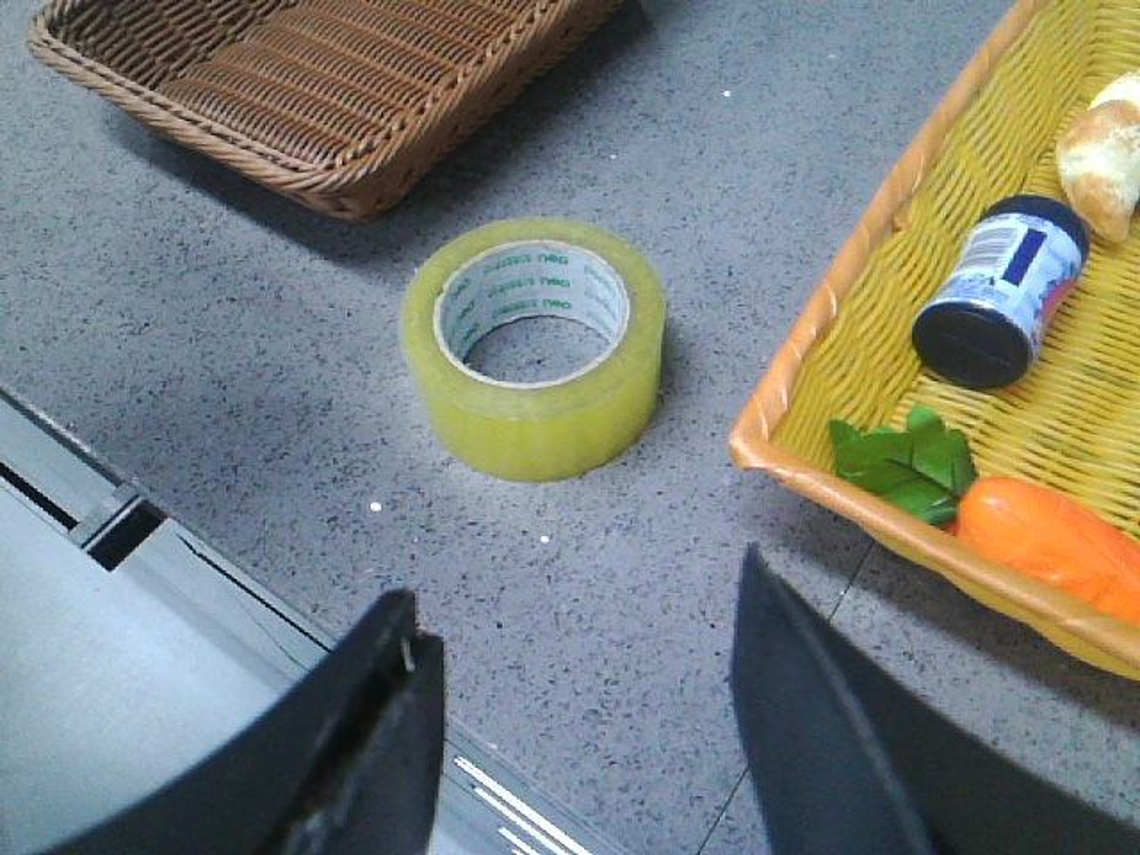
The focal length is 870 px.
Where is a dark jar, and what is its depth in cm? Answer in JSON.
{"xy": [998, 296], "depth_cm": 34.3}
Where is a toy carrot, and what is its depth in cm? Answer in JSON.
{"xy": [1051, 535], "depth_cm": 29.4}
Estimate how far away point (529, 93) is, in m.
0.52
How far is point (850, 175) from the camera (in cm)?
47.0
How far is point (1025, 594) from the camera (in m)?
0.26
